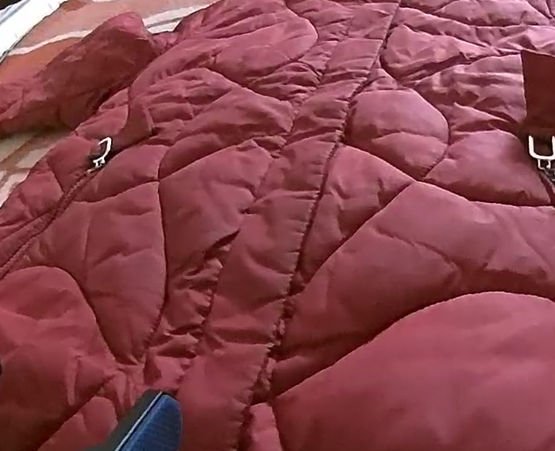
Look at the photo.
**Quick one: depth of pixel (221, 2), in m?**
It's 0.545 metres away.

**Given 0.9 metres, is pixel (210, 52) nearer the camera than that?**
Yes.

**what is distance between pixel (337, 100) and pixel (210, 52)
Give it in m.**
They're about 0.178 metres apart.

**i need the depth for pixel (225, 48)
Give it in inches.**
That's 17.0 inches.

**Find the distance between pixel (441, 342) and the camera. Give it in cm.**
Pixel (441, 342) sits about 17.4 centimetres away.

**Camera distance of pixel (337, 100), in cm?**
Close to 31.2 centimetres.

